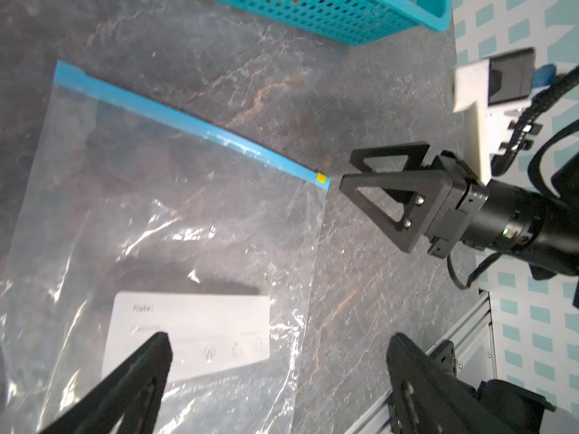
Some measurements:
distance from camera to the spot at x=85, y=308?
17.4 cm.
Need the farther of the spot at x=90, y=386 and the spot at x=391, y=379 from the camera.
The spot at x=90, y=386.
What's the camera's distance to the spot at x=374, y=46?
36.9 cm.
